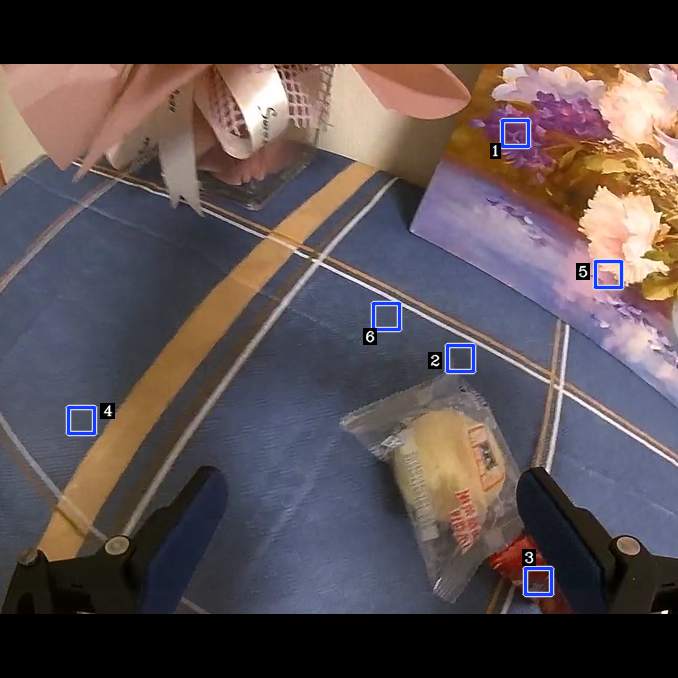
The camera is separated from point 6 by 9.4 in.
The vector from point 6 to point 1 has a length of 6.4 in.
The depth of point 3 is 5.0 in.
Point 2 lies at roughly 9.0 in from the camera.
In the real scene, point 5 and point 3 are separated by 9.1 in, point to point.
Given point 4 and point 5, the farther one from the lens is point 5.
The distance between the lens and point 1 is 7.9 in.
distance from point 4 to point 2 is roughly 9.6 in
